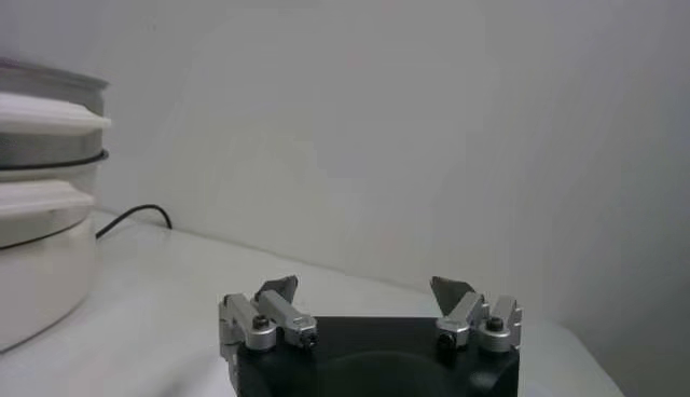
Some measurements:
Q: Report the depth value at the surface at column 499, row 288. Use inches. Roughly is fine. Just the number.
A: 20
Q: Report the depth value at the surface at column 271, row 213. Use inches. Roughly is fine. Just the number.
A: 22
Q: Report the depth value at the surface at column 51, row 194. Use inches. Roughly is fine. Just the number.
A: 10
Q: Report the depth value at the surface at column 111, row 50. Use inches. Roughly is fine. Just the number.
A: 24
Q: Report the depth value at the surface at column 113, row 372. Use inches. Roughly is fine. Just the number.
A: 11
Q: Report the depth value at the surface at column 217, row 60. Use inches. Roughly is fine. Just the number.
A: 22
